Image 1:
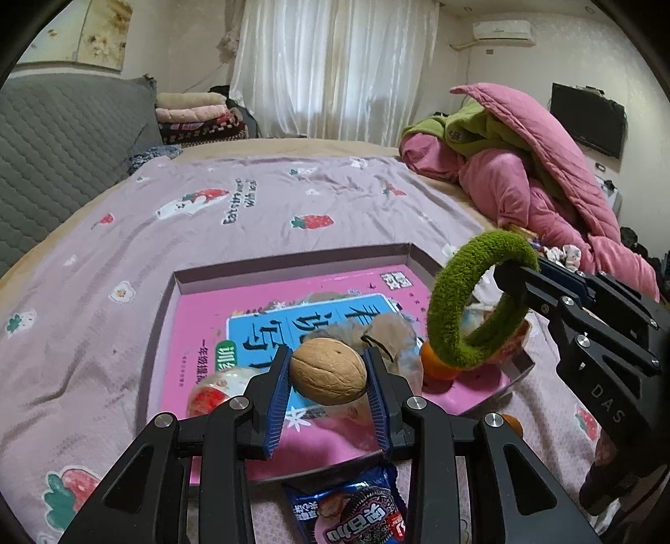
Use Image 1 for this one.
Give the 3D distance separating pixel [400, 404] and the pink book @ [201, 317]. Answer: 223 millimetres
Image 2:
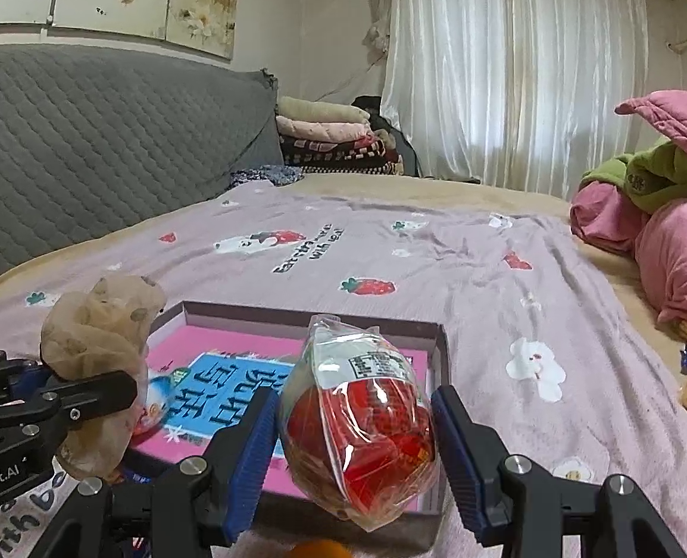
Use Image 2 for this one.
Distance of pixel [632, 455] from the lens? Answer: 192 millimetres
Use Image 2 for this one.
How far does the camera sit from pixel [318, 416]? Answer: 90 millimetres
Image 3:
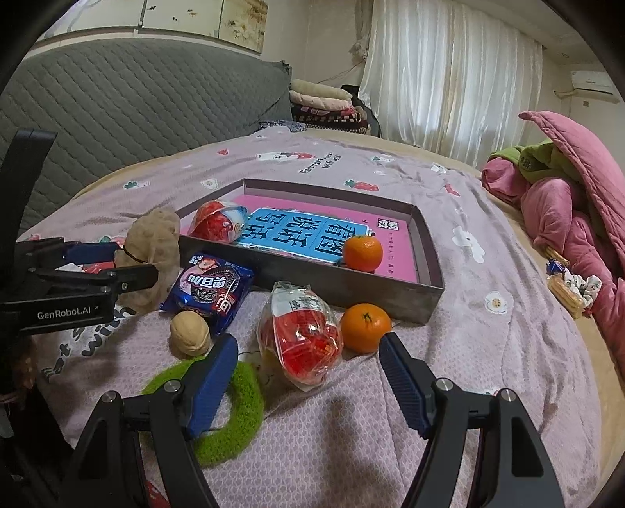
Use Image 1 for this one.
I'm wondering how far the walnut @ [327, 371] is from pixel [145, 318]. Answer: 236 millimetres
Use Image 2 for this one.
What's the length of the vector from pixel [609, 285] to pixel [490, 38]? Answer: 2544 millimetres
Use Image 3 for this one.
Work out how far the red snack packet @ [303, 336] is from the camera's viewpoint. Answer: 120 millimetres
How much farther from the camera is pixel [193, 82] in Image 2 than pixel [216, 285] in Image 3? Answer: 1002 millimetres
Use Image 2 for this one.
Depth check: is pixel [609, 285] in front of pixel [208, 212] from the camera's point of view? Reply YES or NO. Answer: YES
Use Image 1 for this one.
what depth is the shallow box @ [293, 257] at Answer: 295 millimetres
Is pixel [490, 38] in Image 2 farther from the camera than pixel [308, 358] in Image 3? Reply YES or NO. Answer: YES
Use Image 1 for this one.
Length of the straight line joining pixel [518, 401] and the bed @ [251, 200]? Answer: 533 millimetres
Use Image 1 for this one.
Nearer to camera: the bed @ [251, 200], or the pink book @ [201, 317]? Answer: the pink book
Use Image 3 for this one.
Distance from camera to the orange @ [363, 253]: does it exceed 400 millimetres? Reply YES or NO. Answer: NO
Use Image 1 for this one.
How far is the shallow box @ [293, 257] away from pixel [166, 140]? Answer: 1767 millimetres
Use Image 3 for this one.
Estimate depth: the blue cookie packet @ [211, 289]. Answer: 174 millimetres
